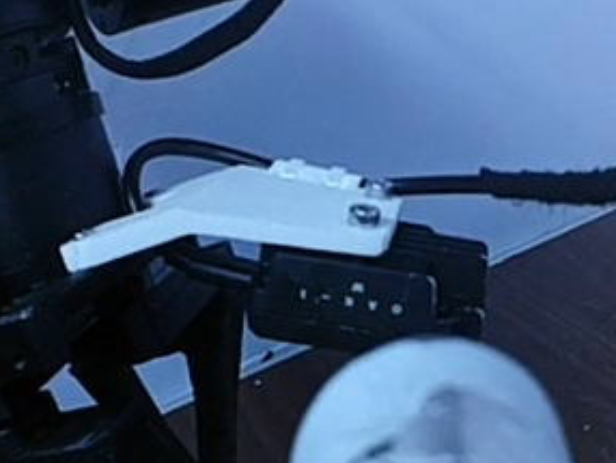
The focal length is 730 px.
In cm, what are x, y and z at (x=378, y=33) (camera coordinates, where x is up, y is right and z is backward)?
(12.4, 4.1, -44.5)

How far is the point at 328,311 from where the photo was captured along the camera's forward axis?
15.8cm

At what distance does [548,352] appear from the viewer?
0.406 metres

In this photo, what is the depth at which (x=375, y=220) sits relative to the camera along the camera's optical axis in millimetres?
155

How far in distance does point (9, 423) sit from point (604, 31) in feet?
1.698

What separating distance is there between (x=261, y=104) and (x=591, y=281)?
0.242 meters

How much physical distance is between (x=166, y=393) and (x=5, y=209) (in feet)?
0.966

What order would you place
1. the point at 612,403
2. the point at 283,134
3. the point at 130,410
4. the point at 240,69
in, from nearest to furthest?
the point at 130,410, the point at 612,403, the point at 240,69, the point at 283,134

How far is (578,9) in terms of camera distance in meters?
0.506

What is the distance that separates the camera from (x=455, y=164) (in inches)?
20.09

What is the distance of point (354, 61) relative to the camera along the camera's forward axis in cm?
44.6

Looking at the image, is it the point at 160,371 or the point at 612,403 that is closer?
the point at 612,403

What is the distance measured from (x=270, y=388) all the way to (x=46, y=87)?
286 mm

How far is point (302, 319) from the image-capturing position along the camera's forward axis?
16.0 cm

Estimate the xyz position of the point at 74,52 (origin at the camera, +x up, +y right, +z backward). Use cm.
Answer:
(4.5, -6.0, -17.7)

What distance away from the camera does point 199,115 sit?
41.6 cm

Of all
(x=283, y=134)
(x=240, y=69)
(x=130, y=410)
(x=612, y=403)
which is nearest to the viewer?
(x=130, y=410)

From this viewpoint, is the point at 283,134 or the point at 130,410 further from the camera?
the point at 283,134

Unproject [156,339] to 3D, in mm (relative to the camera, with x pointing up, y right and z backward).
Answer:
(-25, -37, -173)

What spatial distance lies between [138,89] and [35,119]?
0.239 m

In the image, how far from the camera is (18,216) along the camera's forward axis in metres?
0.161

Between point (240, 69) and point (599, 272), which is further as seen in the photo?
point (599, 272)

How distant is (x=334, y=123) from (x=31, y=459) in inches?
13.43
